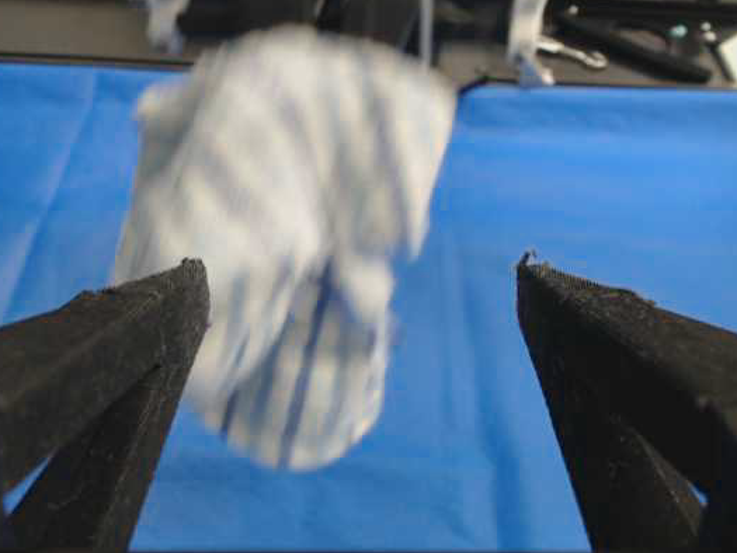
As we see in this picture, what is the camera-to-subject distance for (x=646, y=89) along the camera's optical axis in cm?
70.6

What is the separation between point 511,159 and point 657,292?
0.504ft

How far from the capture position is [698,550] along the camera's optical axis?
0.10 m

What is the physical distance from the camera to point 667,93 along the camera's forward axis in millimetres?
698

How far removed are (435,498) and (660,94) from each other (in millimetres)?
414

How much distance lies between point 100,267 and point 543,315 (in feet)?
1.43

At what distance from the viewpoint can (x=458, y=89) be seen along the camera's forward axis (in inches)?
27.14

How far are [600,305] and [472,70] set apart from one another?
0.60m

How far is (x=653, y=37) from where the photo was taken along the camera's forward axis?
0.81m

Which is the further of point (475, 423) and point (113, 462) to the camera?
point (475, 423)

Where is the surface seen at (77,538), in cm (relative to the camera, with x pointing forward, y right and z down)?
(12.3, -4.0, 3.6)

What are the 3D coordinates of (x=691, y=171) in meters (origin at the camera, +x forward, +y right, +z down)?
(0.645, 0.232, -0.075)

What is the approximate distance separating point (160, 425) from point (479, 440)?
332 mm

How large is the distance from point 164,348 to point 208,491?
0.992 feet

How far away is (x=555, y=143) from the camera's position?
26.07 inches

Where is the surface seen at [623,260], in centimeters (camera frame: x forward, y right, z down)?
(56.9, 16.1, -1.0)

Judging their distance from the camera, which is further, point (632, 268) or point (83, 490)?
point (632, 268)

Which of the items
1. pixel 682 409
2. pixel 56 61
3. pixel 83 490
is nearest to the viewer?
pixel 682 409

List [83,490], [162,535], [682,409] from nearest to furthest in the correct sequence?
[682,409] < [83,490] < [162,535]

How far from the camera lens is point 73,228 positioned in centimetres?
56.2

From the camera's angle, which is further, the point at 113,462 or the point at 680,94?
the point at 680,94

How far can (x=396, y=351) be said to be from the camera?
499 millimetres

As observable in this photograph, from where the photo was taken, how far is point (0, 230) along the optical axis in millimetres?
557
